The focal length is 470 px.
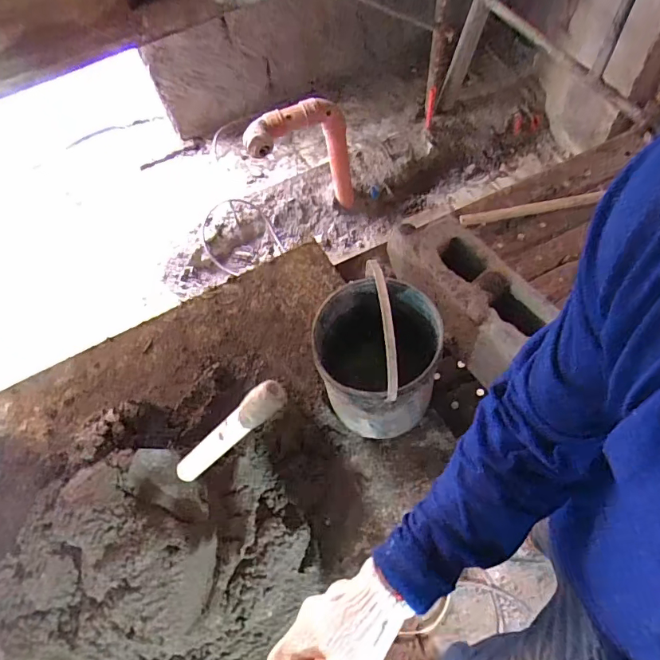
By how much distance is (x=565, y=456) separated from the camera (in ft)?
1.251

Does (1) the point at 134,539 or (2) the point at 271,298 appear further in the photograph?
(2) the point at 271,298

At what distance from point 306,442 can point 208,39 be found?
1.356m

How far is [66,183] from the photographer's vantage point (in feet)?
5.497

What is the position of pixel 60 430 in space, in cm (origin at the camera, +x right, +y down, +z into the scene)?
(-46.3, 17.2, 80.4)

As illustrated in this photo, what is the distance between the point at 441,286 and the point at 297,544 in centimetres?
42.5

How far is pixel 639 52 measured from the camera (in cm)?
127.3

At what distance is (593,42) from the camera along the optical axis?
55.12 inches

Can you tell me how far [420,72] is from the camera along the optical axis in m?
1.729

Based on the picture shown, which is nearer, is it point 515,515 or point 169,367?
point 515,515

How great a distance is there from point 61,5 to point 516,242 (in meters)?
0.819

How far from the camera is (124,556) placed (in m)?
0.576

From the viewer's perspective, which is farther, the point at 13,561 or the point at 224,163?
the point at 224,163

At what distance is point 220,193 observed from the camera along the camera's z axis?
176.2 centimetres

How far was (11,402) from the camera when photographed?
2.697 feet

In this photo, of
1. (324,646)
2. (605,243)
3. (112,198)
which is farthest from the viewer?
(112,198)

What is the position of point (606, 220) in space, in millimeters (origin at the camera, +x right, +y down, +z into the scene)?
(163, -65, 276)

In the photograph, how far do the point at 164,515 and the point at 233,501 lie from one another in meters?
0.093

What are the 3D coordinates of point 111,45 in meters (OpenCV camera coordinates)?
(-0.312, -0.407, 0.670)

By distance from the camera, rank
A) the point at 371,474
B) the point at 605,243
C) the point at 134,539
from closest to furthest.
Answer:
the point at 605,243 → the point at 134,539 → the point at 371,474

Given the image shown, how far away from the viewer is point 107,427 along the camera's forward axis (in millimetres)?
719

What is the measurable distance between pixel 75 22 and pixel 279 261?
1.548 feet

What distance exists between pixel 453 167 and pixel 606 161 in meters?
0.849
